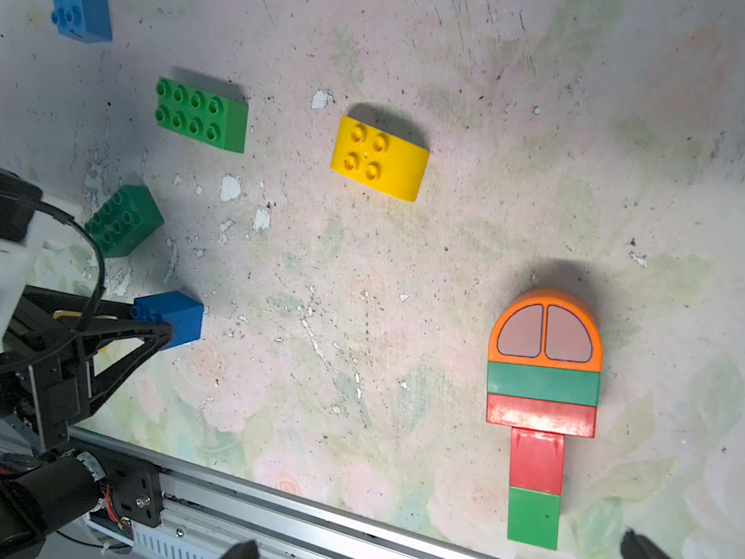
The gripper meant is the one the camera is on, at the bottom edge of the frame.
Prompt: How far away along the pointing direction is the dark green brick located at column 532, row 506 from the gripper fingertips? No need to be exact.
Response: about 12 cm

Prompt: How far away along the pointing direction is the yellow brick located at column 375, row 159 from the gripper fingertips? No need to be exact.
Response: about 20 cm

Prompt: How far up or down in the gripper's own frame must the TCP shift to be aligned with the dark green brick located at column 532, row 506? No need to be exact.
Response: 12 cm down

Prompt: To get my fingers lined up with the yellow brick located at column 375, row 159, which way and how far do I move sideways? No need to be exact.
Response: 4 cm left

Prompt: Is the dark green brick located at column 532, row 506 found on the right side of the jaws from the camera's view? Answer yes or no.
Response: yes

